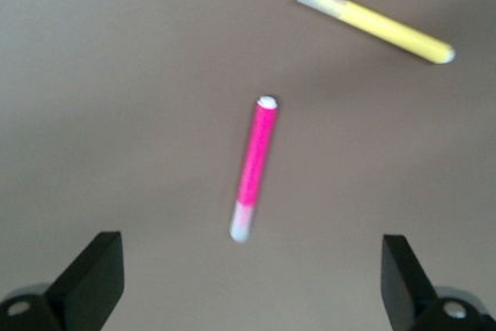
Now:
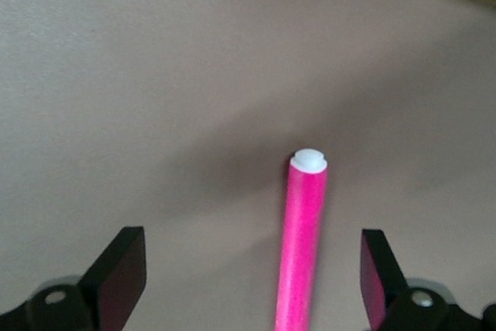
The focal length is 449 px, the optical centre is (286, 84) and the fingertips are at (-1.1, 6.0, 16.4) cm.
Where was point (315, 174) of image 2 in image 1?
[270, 109]
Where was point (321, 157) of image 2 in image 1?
[274, 101]
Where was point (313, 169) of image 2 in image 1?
[270, 107]
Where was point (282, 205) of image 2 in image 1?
[250, 123]
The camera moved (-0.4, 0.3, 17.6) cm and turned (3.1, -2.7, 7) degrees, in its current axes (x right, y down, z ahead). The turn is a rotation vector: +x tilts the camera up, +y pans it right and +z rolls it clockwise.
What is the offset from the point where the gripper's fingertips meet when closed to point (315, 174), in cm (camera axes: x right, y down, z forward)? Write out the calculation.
In image 1: (270, 109)
Lens distortion: small
With the camera's turn undone = (270, 109) rotated by (-3.1, 2.7, -7) degrees = (296, 134)
Parallax in y = 134 - 174 = -40 px
Pixels from centre = 134 - 84 = 50 px
Depth = (focal length * move down - pixels from centre * move ahead) / parallax = (449 * 0.3 - 50 * 17.6) / (-40) = (134.7 - 880) / (-40) = -745.3 / (-40) = 18.6 cm
Right of the camera = (x - centre x) * depth / focal length = (315 - 286) * 18.6 / 449 = 1.2 cm
Down from the camera = (y - centre y) * depth / focal length = (174 - 84) * 18.6 / 449 = 3.7 cm
Offset = (right, down, depth) - fingertips = (1.2, 3.7, 18.6) - (-1.1, 6.0, 16.4) = (2.3, -2.3, 2.2) cm
Between the fingers? no
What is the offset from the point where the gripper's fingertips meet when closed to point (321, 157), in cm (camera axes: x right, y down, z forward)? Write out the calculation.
In image 1: (274, 101)
Lens distortion: small
With the camera's turn undone = (274, 101) rotated by (-3.1, 2.7, -7) degrees = (299, 125)
Parallax in y = 125 - 157 = -32 px
Pixels from centre = 125 - 84 = 41 px
Depth = (focal length * move down - pixels from centre * move ahead) / parallax = (449 * 0.3 - 41 * 17.6) / (-32) = (134.7 - 721.6) / (-32) = -586.9 / (-32) = 18.3 cm
Right of the camera = (x - centre x) * depth / focal length = (321 - 286) * 18.3 / 449 = 1.4 cm
Down from the camera = (y - centre y) * depth / focal length = (157 - 84) * 18.3 / 449 = 3.0 cm
Offset = (right, down, depth) - fingertips = (1.4, 3.0, 18.3) - (-1.1, 6.0, 16.4) = (2.5, -3.0, 1.9) cm
Between the fingers? no
